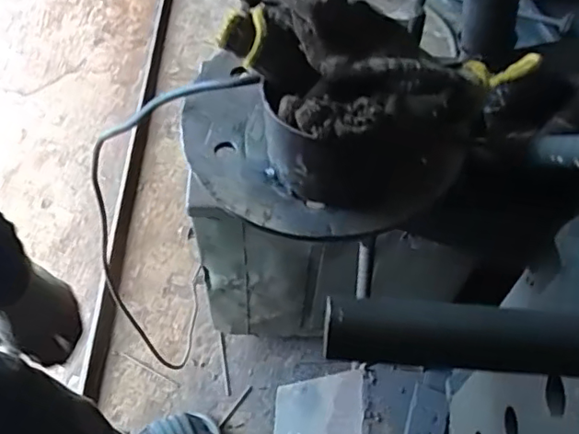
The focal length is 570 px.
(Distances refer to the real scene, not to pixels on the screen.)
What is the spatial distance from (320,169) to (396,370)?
646mm

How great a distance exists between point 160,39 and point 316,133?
155.6 cm

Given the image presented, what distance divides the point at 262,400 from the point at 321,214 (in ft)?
2.796

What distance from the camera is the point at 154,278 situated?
1348 millimetres

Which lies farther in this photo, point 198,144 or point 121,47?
point 121,47

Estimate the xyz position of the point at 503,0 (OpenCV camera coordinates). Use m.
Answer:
(0.286, -0.290, 0.756)

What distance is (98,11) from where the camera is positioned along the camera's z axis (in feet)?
6.399

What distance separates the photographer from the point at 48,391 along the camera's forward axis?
2.014 ft

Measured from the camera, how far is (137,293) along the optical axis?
1329 mm

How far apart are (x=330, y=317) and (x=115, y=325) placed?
108.8cm

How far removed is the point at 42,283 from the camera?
1.820ft

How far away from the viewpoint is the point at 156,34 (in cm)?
184.2

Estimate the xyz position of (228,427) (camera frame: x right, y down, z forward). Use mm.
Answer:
(-124, 429, 1154)

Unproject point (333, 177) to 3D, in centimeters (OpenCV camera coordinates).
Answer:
(3.2, -2.8, 40.6)

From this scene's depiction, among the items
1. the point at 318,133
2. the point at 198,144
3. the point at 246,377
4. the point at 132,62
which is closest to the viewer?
the point at 318,133

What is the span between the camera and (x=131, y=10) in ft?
6.348

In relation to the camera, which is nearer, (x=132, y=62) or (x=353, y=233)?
(x=353, y=233)

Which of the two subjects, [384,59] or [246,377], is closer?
[384,59]

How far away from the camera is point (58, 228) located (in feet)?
4.707

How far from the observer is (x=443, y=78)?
38.1 cm

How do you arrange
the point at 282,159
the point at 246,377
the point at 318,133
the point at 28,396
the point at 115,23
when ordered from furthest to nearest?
1. the point at 115,23
2. the point at 246,377
3. the point at 28,396
4. the point at 282,159
5. the point at 318,133

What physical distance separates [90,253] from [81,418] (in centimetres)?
77.6
